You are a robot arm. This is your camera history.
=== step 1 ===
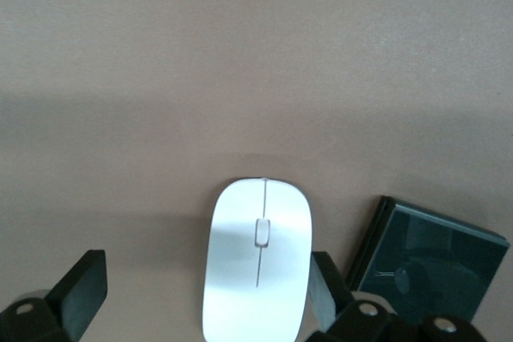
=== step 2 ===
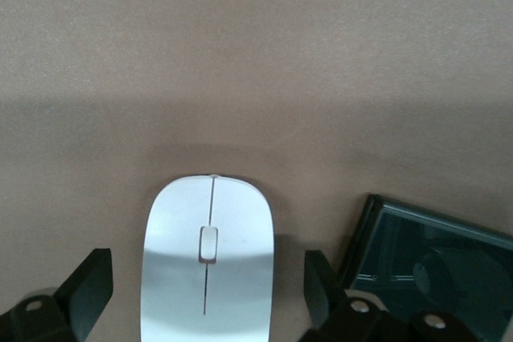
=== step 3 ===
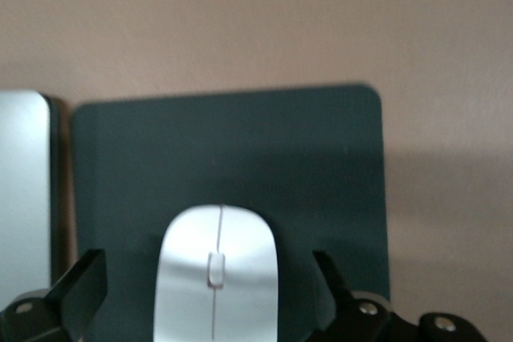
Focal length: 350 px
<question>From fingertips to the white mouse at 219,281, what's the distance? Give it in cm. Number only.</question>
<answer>1.1</answer>
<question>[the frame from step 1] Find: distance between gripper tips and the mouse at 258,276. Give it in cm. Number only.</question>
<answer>3.7</answer>
